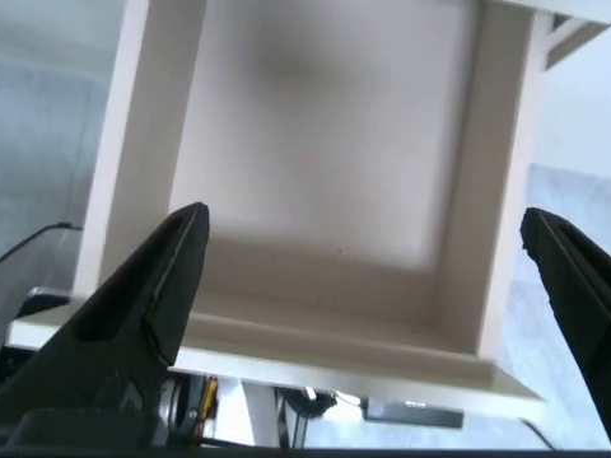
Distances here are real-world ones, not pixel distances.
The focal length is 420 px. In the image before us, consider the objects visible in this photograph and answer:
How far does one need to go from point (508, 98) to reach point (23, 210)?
33.94 inches

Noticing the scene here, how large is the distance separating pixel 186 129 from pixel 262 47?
0.423 feet

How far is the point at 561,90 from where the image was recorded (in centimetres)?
44.3

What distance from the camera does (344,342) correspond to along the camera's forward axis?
35.2 centimetres

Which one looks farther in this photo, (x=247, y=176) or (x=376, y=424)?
(x=376, y=424)

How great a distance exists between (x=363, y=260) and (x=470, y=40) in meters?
0.300

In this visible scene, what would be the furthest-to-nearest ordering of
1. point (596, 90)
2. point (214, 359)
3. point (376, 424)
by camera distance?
point (376, 424)
point (596, 90)
point (214, 359)

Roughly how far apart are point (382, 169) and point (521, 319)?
1.936 ft

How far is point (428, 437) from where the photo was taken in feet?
2.748

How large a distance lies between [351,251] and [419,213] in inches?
3.69

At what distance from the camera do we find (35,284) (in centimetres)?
62.2

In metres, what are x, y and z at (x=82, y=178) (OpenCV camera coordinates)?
(-0.426, -0.097, 0.836)

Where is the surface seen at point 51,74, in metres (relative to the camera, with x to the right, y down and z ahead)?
(-0.487, -0.299, 0.843)

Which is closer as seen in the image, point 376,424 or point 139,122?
point 139,122

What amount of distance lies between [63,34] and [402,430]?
0.871 m

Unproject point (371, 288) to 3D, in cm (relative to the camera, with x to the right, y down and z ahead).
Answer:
(7.9, 7.0, 48.9)

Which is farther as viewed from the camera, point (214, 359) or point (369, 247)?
point (369, 247)

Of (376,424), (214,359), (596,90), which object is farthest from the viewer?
(376,424)

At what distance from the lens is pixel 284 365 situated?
0.314 m

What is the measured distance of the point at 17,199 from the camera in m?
0.838

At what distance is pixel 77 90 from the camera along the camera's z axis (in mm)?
840

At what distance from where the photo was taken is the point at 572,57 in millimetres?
370

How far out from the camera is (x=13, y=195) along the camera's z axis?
838mm
